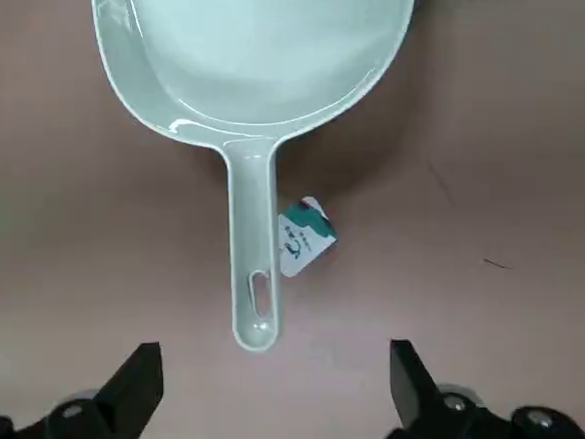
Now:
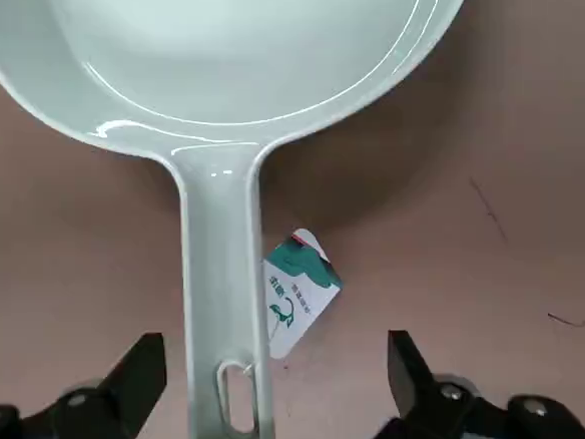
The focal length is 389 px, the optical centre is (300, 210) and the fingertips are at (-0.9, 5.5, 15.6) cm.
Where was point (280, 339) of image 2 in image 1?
[290, 264]
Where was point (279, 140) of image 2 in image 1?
[286, 136]
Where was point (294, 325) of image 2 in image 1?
[300, 257]
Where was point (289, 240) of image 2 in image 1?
[300, 203]
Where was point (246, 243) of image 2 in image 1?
[267, 203]
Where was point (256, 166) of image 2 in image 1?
[273, 153]
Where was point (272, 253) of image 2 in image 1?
[287, 211]
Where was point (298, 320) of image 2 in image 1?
[303, 255]
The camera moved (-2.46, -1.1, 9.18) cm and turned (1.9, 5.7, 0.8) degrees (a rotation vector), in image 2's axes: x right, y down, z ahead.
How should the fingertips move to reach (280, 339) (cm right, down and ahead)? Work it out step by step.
Match in image 1: (290, 264)
Lens distortion: small
Without the rotation = (290, 264) rotated by (-1.9, -5.7, -0.8) degrees = (252, 278)
Parallax in y = 278 − 339 = -61 px
Pixels from centre = 278 − 210 = 68 px
Depth = (focal length × move down − pixels from centre × move ahead) / parallax = (389 × (-1.1) − 68 × 9.18) / (-61) = (-427.9 − 624.24) / (-61) = -1052.14 / (-61) = 17.2 cm
Right of the camera = (x − centre x) × depth / focal length = (280 − 300) × 17.2 / 389 = -0.9 cm
Down from the camera = (y − centre y) × depth / focal length = (339 − 210) × 17.2 / 389 = 5.7 cm
From the fingertips = (right, down, depth) − fingertips = (-0.9, 5.7, 17.2) − (-0.9, 5.5, 15.6) = (0.0, 0.2, 1.6) cm
Would closing now pinch that exact spot? no
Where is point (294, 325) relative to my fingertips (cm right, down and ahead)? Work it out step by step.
Match in image 1: (300, 257)
Lens distortion: small
Without the rotation = (300, 257) rotated by (-1.9, -5.7, -0.8) degrees = (262, 271)
Parallax in y = 271 − 325 = -54 px
Pixels from centre = 271 − 210 = 61 px
Depth = (focal length × move down − pixels from centre × move ahead) / parallax = (389 × (-1.1) − 61 × 9.18) / (-54) = (-427.9 − 559.98) / (-54) = -987.88 / (-54) = 18.3 cm
Right of the camera = (x − centre x) × depth / focal length = (294 − 300) × 18.3 / 389 = -0.3 cm
Down from the camera = (y − centre y) × depth / focal length = (325 − 210) × 18.3 / 389 = 5.4 cm
From the fingertips = (right, down, depth) − fingertips = (-0.3, 5.4, 18.3) − (-0.9, 5.5, 15.6) = (0.6, -0.1, 2.7) cm
Would closing now pinch that exact spot? no
